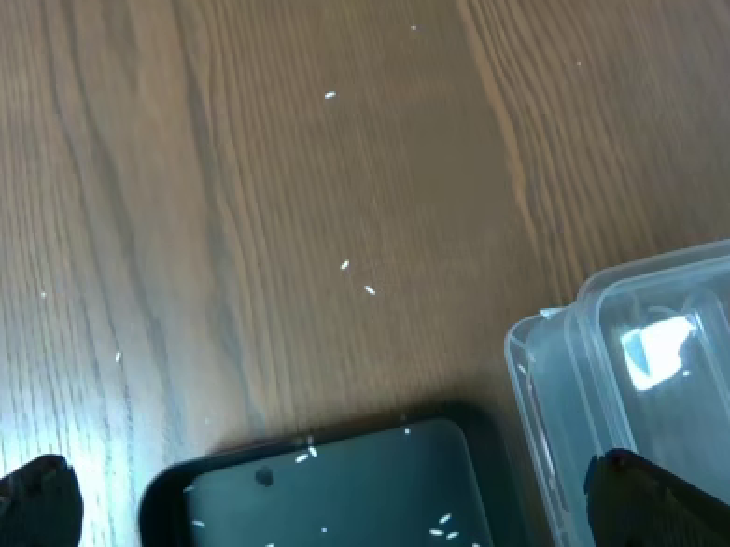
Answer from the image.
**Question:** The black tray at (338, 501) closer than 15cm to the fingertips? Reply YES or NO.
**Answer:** NO.

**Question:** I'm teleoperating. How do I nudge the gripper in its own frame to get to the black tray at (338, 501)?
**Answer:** 0.5cm right / 18.6cm down / 17.2cm forward.

